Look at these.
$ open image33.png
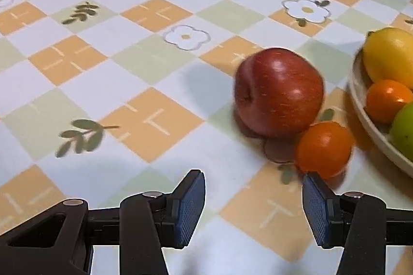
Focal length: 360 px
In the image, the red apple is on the right.
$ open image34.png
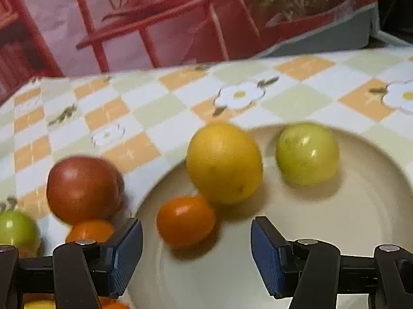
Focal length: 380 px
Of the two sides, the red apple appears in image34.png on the left.
